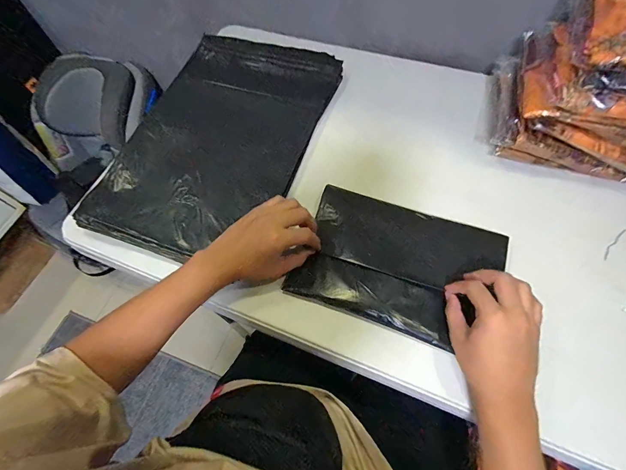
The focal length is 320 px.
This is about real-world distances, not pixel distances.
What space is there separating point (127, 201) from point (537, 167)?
2.194 ft

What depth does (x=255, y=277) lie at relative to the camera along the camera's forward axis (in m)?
0.440

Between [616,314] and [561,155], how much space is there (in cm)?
23.7

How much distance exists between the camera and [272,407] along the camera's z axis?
0.467 meters

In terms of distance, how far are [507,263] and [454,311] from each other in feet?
0.421

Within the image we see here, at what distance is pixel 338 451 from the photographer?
447 millimetres

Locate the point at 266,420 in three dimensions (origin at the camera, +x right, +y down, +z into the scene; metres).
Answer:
(-0.067, 0.263, 0.453)

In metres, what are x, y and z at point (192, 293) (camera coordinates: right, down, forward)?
(-0.154, 0.074, 0.406)

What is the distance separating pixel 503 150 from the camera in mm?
533

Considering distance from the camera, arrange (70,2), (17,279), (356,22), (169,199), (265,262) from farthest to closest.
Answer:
(17,279) > (70,2) > (356,22) > (169,199) > (265,262)

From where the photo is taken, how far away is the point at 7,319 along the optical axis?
1.208 metres

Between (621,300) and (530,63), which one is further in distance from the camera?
(530,63)

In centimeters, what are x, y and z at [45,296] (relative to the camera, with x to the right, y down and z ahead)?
(-106.3, 24.6, 125.5)

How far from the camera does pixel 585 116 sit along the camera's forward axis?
0.437m

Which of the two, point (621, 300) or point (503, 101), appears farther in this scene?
point (503, 101)

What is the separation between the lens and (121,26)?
1.009m

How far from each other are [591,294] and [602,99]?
0.254 meters

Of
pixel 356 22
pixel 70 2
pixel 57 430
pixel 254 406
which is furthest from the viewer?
pixel 70 2

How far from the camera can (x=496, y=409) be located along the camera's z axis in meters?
0.342

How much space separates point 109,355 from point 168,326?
0.227 ft

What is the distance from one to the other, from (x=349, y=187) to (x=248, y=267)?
22.8cm

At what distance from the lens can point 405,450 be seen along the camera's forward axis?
20.75 inches
